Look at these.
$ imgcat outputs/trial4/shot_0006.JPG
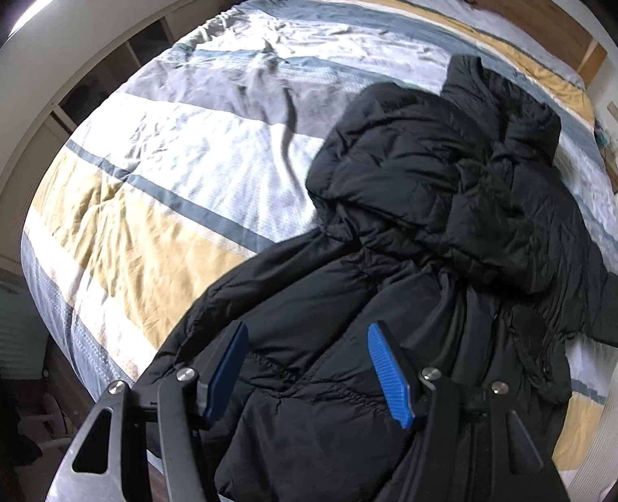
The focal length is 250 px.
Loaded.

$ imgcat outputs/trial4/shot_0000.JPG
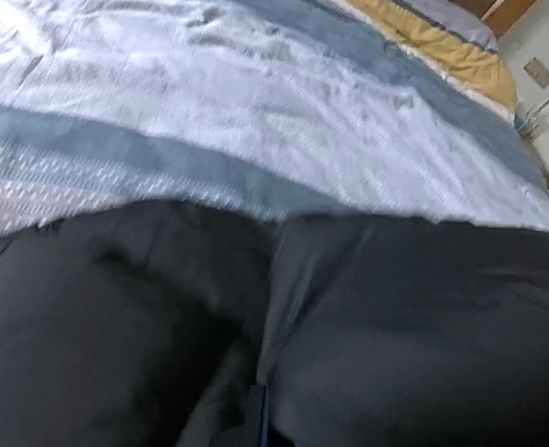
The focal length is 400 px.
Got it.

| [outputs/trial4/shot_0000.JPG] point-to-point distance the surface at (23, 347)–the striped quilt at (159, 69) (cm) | 30.3 |
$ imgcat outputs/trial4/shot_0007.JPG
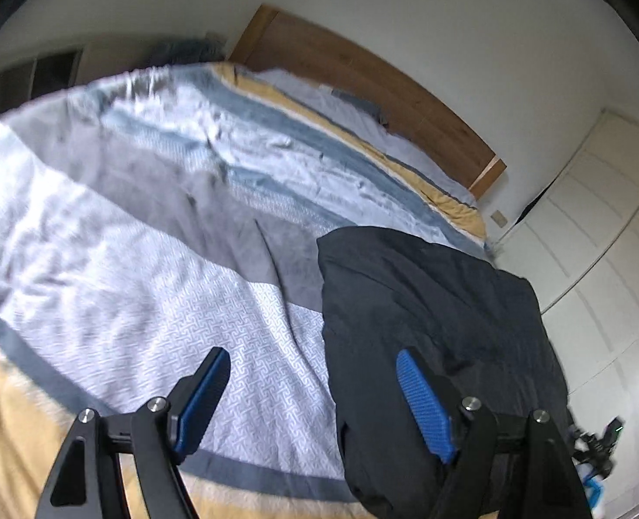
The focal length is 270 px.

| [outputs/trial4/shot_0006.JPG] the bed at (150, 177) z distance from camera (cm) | 36.6 |
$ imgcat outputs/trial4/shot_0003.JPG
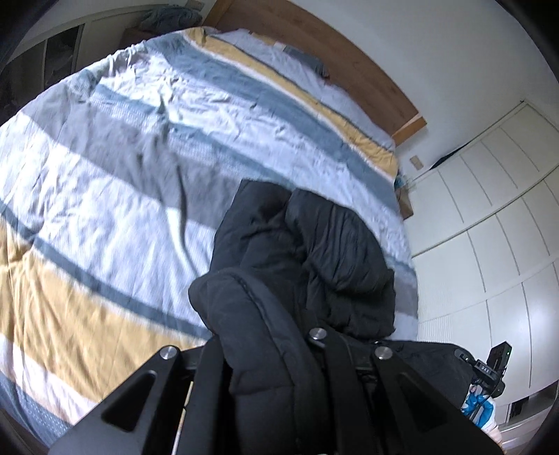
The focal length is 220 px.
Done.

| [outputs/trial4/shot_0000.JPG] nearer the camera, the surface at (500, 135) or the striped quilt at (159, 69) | striped quilt at (159, 69) |
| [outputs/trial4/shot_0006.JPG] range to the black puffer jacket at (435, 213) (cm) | 23.1 |
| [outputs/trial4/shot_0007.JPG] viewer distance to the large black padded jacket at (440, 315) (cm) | 22.0 |
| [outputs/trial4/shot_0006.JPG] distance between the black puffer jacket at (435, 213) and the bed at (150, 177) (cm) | 44.2 |
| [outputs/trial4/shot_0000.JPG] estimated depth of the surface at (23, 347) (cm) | 9.7 |
